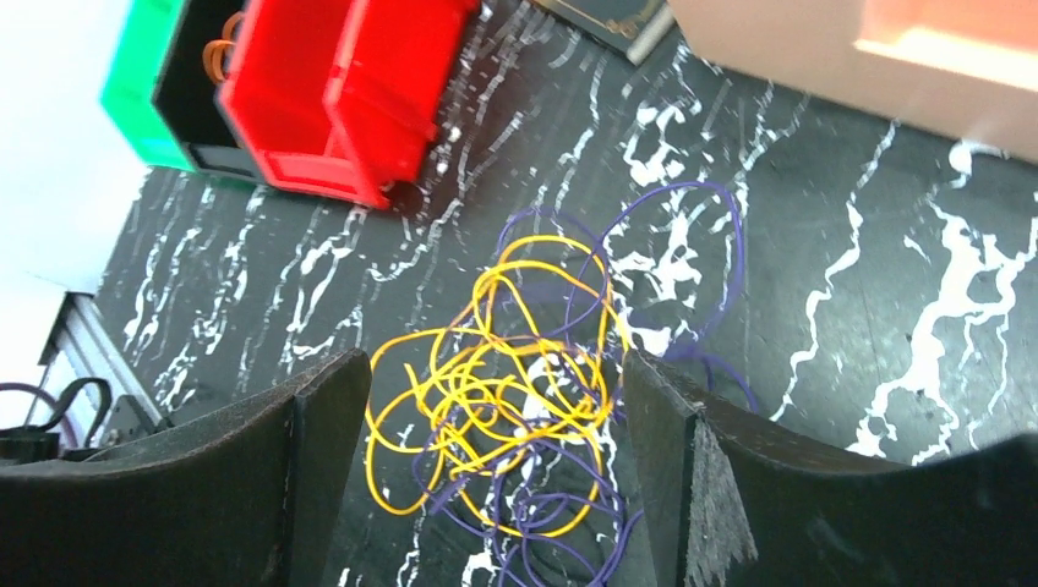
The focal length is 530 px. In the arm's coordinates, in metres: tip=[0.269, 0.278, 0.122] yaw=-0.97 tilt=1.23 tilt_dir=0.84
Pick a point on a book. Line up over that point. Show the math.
Book: pixel (639, 29)
Going straight down, the gripper lands at: (635, 394)
Error right in the image ≈ 0.021 m
Error up in the image ≈ 0.176 m
Image right, in the arm's axes = (cos(yaw), sin(yaw)) = (cos(-0.97), sin(-0.97)) = (0.565, -0.825)
Image up, in the arm's axes = (-sin(yaw), cos(yaw)) = (0.825, 0.565)
Move = error right × image right + error up × image up = 0.021 × (0.565, -0.825) + 0.176 × (0.825, 0.565) = (0.157, 0.082) m
Target = tip + move = (0.269, 0.278) + (0.157, 0.082) = (0.426, 0.360) m
Distance to move = √(0.157² + 0.082²) = 0.177 m
Lined up already (within 0.02 m)? 0.177 ≥ 0.02, so no
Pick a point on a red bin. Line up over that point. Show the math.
Red bin: pixel (340, 61)
Going straight down, the gripper lands at: (635, 394)
Error right in the image ≈ -0.115 m
Error up in the image ≈ 0.171 m
Image right, in the arm's axes = (cos(yaw), sin(yaw)) = (cos(-0.97), sin(-0.97)) = (0.565, -0.825)
Image up, in the arm's axes = (-sin(yaw), cos(yaw)) = (0.825, 0.565)
Move = error right × image right + error up × image up = -0.115 × (0.565, -0.825) + 0.171 × (0.825, 0.565) = (0.076, 0.191) m
Target = tip + move = (0.269, 0.278) + (0.076, 0.191) = (0.345, 0.469) m
Distance to move = √(0.076² + 0.191²) = 0.206 m
Lined up already (within 0.02 m)? 0.206 ≥ 0.02, so no
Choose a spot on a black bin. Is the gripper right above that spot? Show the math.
Black bin: pixel (185, 91)
Going straight down, the gripper lands at: (635, 394)
Error right in the image ≈ -0.326 m
Error up in the image ≈ 0.253 m
Image right, in the arm's axes = (cos(yaw), sin(yaw)) = (cos(-0.97), sin(-0.97)) = (0.565, -0.825)
Image up, in the arm's axes = (-sin(yaw), cos(yaw)) = (0.825, 0.565)
Move = error right × image right + error up × image up = -0.326 × (0.565, -0.825) + 0.253 × (0.825, 0.565) = (0.025, 0.412) m
Target = tip + move = (0.269, 0.278) + (0.025, 0.412) = (0.294, 0.690) m
Distance to move = √(0.025² + 0.412²) = 0.413 m
Lined up (within 0.02 m)? 0.413 ≥ 0.02, so no
